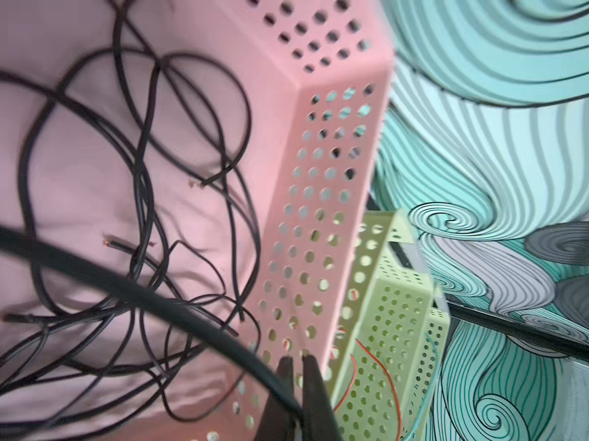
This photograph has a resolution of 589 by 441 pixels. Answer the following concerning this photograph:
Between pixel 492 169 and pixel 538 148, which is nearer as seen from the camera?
pixel 538 148

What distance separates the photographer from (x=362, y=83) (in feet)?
0.600

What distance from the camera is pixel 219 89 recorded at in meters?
0.167

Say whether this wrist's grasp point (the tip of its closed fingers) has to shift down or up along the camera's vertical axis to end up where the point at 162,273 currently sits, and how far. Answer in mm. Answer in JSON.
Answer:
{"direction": "up", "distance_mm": 23}

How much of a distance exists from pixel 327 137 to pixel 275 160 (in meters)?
0.046

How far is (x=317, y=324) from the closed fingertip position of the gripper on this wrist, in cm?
7.2

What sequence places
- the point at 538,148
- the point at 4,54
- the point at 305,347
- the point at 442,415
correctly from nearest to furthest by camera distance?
the point at 4,54 < the point at 305,347 < the point at 538,148 < the point at 442,415

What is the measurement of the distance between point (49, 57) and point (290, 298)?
0.565 ft

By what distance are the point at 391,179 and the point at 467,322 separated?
0.613 meters

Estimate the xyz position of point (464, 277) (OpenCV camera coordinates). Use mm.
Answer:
(389, 123, 560)

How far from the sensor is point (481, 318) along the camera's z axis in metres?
0.686

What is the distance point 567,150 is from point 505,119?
0.062 metres

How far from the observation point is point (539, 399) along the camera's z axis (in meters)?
0.571

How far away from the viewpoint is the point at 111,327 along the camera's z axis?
0.137 m

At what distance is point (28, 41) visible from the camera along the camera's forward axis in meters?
0.105

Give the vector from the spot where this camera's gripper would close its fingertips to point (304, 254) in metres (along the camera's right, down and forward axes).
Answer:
(0.007, -0.030, 0.088)

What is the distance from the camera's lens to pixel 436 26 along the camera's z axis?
18.1cm

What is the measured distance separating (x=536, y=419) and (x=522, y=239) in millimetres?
516

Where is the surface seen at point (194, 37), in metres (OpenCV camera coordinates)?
(-0.060, -0.103, 0.152)

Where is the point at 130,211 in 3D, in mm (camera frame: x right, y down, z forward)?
(-90, -4, 138)

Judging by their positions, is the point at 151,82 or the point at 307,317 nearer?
the point at 151,82

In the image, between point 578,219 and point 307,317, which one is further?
point 578,219

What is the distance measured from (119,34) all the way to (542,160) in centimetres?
34.4

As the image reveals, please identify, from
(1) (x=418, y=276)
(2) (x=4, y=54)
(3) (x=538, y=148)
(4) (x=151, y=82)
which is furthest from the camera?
(1) (x=418, y=276)

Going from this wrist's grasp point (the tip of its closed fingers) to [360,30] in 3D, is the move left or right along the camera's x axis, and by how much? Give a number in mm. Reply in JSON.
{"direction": "right", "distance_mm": 41}

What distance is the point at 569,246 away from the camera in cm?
32.5

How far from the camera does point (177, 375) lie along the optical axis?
167 mm
